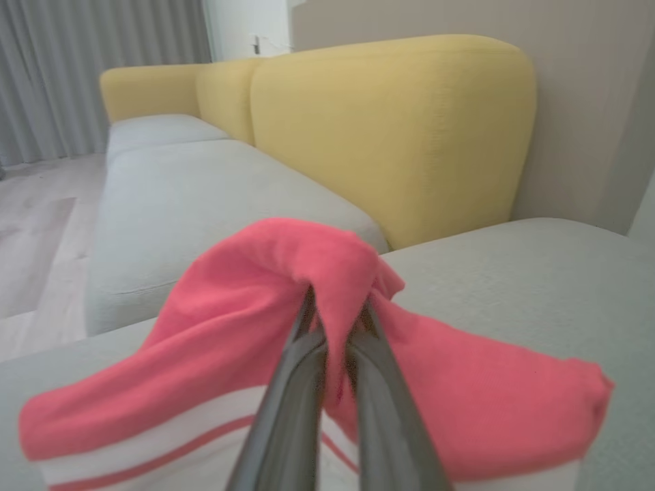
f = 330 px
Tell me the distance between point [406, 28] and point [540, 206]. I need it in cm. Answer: 66.0 cm
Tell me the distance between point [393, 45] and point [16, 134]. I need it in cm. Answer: 344.6 cm
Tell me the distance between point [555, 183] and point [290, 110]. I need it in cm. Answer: 79.1 cm
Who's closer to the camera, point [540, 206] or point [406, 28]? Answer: point [540, 206]
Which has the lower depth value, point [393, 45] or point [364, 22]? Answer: point [393, 45]
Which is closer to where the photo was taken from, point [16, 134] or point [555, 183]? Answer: point [555, 183]
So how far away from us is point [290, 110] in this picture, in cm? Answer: 110.5 cm
